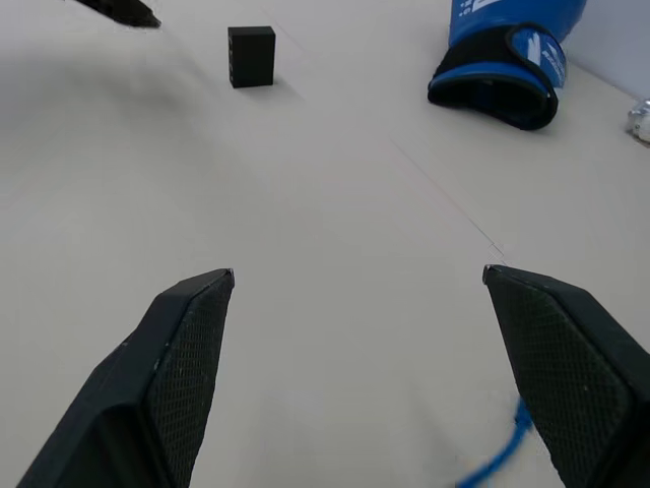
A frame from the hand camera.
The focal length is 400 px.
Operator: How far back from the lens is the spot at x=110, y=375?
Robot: ~6.0 cm
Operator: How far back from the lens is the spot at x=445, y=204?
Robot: ~34.0 cm
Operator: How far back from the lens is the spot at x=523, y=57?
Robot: ~39.4 cm
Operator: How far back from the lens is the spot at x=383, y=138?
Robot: ~39.1 cm
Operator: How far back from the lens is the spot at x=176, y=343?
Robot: ~6.6 cm
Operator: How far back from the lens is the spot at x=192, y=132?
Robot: ~35.0 cm
